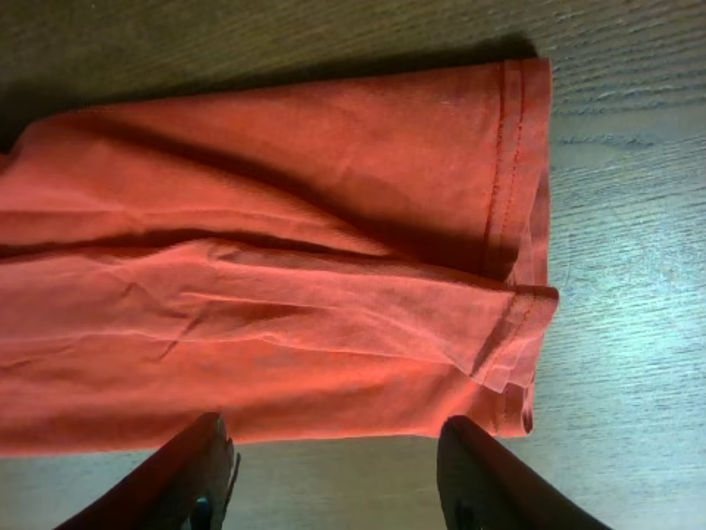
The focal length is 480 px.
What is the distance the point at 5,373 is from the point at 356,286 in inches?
8.40

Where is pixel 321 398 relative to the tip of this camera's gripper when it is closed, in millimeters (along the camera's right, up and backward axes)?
(-12, -35, -154)

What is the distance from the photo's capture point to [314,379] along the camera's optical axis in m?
0.243

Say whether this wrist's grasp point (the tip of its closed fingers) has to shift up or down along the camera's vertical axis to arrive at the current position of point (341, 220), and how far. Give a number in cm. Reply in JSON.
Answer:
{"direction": "up", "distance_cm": 5.2}

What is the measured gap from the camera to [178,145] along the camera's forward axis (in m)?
0.183

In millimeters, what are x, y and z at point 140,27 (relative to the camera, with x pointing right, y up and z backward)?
(-79, 88, -172)

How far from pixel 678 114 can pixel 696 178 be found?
0.028m

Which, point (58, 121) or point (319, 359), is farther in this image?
point (319, 359)

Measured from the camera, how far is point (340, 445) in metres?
0.272

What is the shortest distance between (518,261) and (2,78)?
224 millimetres

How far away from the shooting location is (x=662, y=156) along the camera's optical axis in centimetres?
18.3

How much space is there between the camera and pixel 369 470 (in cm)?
28.0

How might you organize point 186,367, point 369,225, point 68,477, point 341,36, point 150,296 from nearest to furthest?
point 341,36, point 369,225, point 150,296, point 186,367, point 68,477

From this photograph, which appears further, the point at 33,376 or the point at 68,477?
the point at 68,477

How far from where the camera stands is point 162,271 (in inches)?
8.31

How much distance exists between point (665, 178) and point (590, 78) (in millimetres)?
51

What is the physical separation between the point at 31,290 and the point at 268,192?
0.463 ft

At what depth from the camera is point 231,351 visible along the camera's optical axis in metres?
0.239

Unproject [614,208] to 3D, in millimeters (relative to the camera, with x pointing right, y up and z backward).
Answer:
(104, 23, -193)

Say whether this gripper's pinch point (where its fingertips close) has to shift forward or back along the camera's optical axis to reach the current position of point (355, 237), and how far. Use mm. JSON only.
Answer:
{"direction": "forward", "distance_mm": 92}

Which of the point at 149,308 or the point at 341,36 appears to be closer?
the point at 341,36

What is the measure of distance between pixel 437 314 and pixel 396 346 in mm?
36

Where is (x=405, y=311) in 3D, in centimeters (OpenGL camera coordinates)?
(2.1, -1.9, -19.9)

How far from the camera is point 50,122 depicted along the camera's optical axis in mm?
181

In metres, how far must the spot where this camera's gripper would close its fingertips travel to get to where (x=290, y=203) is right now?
0.109

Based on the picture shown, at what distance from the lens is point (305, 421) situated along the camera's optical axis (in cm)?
25.5

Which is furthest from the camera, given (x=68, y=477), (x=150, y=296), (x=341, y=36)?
(x=68, y=477)
